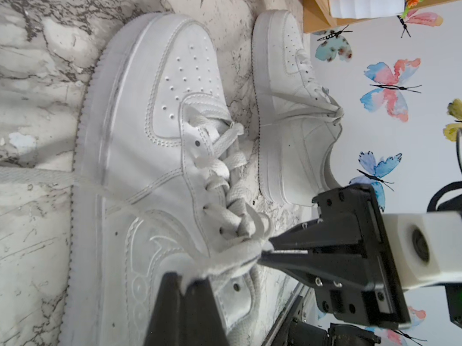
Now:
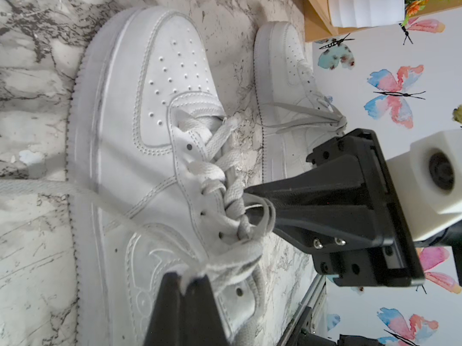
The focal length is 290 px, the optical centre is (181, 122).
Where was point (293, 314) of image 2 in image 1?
[285, 303]
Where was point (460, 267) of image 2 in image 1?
moved
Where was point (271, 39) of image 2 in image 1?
[270, 28]
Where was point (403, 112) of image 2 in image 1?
[399, 105]
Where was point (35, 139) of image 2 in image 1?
[25, 121]
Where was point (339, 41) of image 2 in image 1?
[337, 33]
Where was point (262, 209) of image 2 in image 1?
moved
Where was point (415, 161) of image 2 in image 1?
moved
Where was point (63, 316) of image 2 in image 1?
[54, 302]
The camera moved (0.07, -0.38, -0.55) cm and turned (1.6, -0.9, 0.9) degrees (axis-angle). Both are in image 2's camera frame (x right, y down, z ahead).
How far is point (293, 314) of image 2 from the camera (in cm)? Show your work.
Same point in image 1: (285, 303)
Lens distortion: small, but non-square pixels can throw off triangulation
Estimated depth ≈ 55.7 cm
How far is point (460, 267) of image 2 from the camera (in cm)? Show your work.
Same point in image 1: it moved, so can't triangulate
Estimated depth ≈ 22.2 cm
